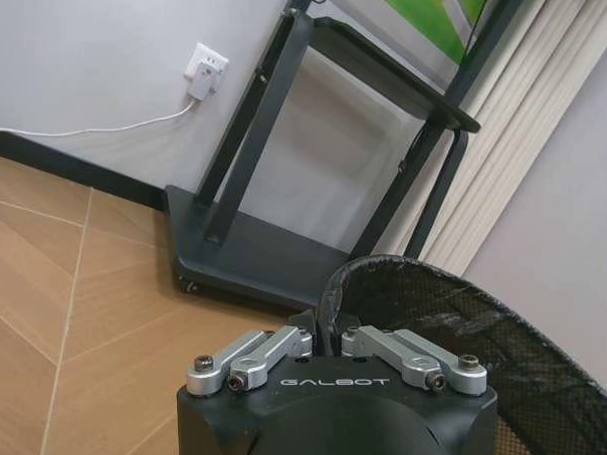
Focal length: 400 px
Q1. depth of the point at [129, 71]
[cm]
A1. The depth is 92.5 cm.

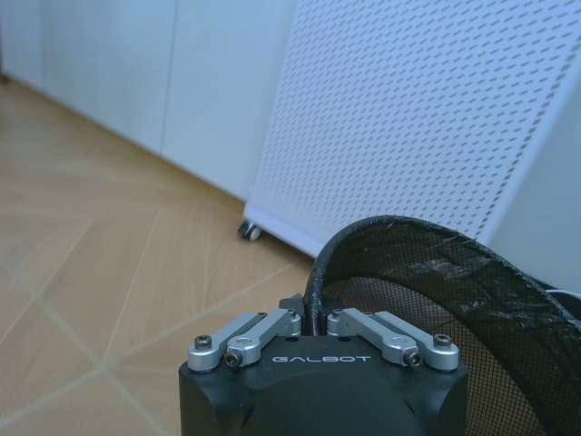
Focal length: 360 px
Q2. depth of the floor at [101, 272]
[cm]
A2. The depth is 70.9 cm.

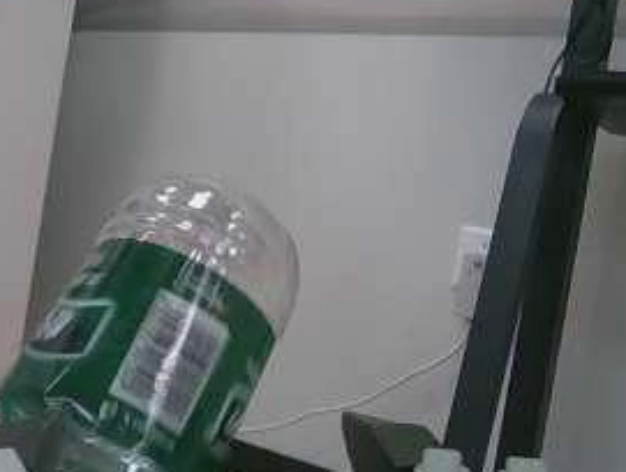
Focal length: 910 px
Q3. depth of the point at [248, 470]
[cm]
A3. The depth is 139.3 cm.

